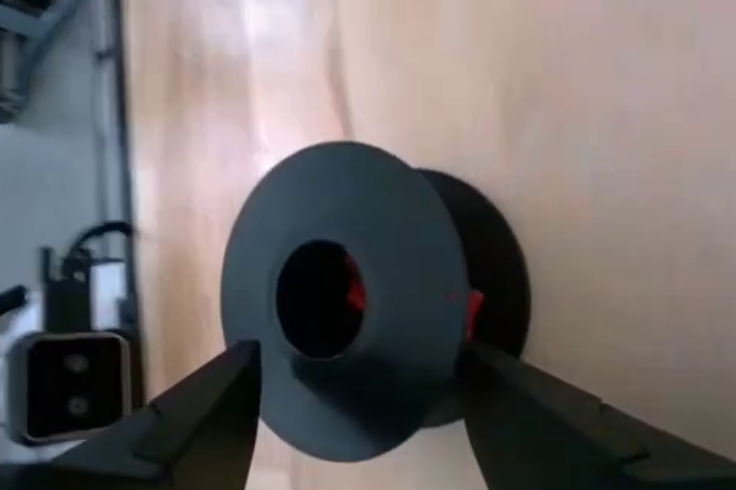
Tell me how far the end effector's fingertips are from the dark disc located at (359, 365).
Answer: Approximately 1.1 centimetres.
